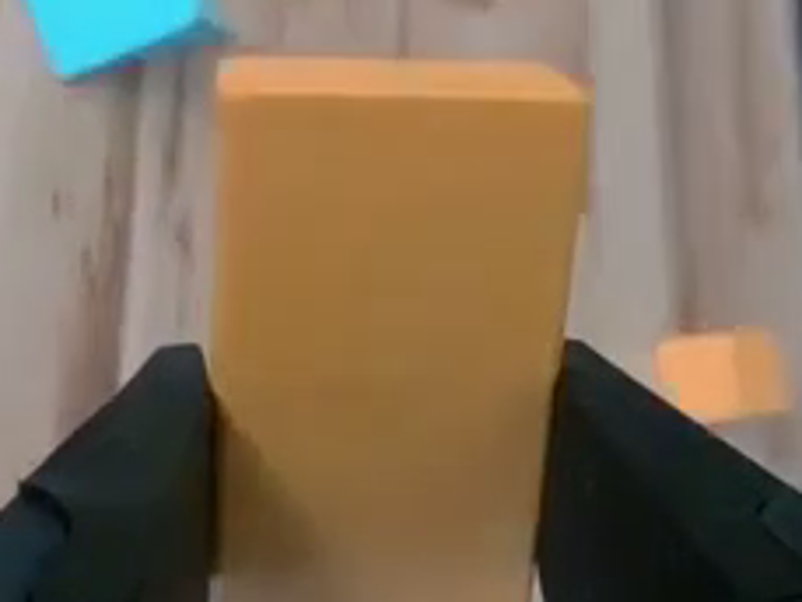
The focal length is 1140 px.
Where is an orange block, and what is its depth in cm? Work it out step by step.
Location: (404, 166)
Edge pixels: (217, 389), (546, 398)
Span in the image = sqrt((546 - 217)**2 + (398 - 389)**2) = 329 px
Physical span ~ 2.8 cm
Distance = focal length * physical span / span in the image = 1140 * 2.8 / 329 = 9.7 cm
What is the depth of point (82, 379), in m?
0.284
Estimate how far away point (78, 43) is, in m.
0.298
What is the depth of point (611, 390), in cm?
9.4
